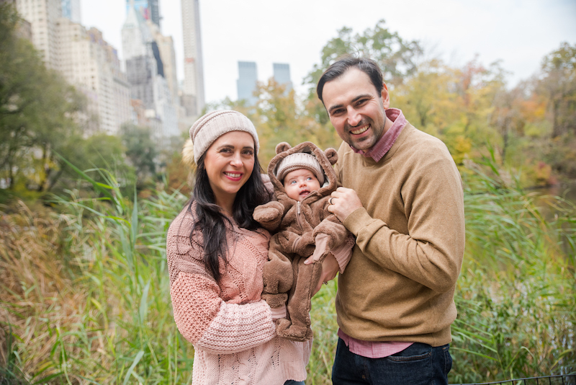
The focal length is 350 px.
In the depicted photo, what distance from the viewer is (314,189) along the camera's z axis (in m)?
1.61

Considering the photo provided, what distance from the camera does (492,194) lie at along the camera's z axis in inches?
130

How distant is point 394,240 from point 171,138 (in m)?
33.1

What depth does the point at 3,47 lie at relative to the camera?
45.5 feet

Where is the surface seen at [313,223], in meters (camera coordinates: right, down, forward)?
(0.11, 0.13, 1.52)

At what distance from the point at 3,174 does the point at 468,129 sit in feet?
71.4

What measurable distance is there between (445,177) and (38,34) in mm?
41240

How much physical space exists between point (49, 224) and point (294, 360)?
13.7 ft

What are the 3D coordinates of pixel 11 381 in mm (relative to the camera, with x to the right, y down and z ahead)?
(-1672, 1137, 2092)

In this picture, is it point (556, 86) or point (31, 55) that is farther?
point (556, 86)

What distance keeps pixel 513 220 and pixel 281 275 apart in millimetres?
2419

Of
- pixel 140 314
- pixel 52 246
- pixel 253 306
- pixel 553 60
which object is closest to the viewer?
pixel 253 306

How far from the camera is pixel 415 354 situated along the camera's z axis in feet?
4.32

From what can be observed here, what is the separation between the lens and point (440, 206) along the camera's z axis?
1200mm

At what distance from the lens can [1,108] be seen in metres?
13.9

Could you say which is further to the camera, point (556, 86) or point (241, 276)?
point (556, 86)

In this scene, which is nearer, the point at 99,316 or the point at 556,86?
the point at 99,316

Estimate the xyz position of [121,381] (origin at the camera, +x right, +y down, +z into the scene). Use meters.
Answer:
(-1.12, 1.27, 2.33)

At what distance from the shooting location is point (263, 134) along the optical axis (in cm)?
1711

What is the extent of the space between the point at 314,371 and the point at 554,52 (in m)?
30.6

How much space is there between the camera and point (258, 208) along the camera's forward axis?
4.86ft

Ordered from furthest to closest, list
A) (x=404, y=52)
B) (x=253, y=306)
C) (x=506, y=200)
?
(x=404, y=52) → (x=506, y=200) → (x=253, y=306)

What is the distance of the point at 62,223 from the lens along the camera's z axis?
4.41m
